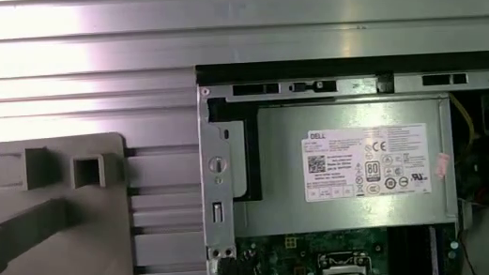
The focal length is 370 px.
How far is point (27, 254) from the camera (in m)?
0.36
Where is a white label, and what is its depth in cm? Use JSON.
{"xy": [377, 160], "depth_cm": 22.4}
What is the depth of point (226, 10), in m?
0.38
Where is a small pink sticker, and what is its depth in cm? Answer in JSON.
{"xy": [442, 158], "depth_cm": 22.5}
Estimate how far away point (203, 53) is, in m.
0.38
